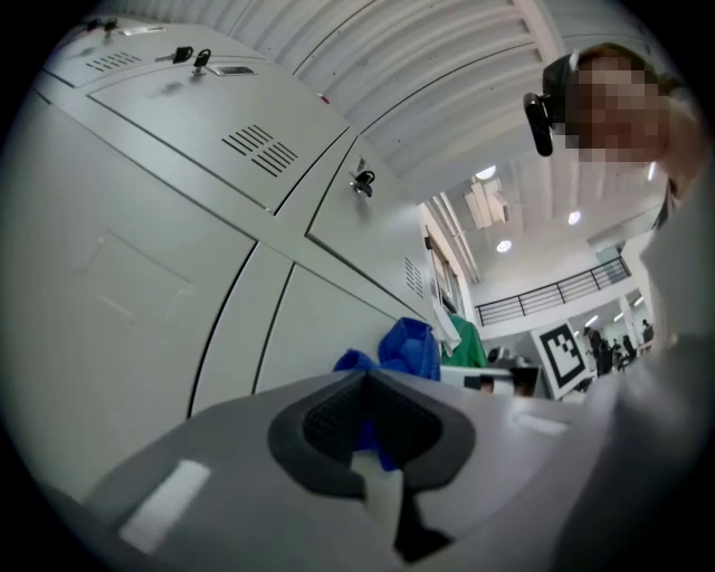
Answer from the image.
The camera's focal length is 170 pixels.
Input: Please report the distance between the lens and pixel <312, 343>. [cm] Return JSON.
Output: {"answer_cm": 11.7}
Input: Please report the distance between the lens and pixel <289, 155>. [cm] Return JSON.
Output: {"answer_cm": 15.4}
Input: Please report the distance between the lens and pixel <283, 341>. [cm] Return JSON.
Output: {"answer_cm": 10.2}
